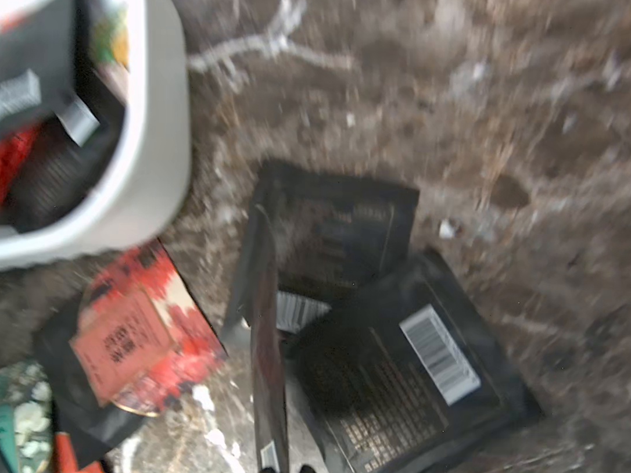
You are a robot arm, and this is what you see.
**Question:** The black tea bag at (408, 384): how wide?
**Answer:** The width across the black tea bag at (408, 384) works out to 3.5 inches.

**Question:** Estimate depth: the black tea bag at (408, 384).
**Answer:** The black tea bag at (408, 384) lies at roughly 6.7 inches from the camera.

